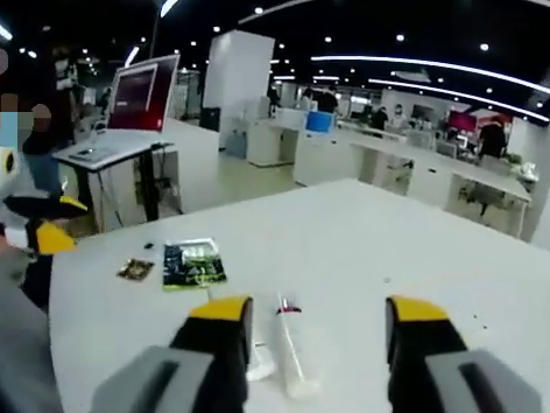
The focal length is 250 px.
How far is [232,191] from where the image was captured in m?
2.957

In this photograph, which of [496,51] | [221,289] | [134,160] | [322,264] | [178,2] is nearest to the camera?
[221,289]

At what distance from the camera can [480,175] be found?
1.772 metres

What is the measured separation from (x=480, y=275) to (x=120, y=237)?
0.863 metres

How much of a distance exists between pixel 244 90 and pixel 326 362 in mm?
5081

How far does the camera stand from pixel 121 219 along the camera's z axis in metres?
1.733

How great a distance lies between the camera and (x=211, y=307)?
0.097 m

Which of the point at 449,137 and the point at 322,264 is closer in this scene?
the point at 322,264

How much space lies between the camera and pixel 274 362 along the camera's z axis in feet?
0.900

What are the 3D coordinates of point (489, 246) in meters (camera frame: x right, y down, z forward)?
(0.653, 0.142, 0.532)

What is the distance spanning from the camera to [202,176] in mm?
2206

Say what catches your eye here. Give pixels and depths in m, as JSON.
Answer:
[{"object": "small dark sachet", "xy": [136, 268], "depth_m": 0.415}, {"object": "green sachet", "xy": [192, 263], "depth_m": 0.456}]

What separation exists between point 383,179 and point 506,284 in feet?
10.626

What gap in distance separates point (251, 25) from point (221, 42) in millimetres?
714

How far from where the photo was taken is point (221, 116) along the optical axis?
4.576m

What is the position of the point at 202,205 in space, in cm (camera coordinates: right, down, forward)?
(-71.3, 0.1, 231.6)

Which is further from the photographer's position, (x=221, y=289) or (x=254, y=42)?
(x=254, y=42)

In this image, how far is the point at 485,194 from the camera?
7.024 ft
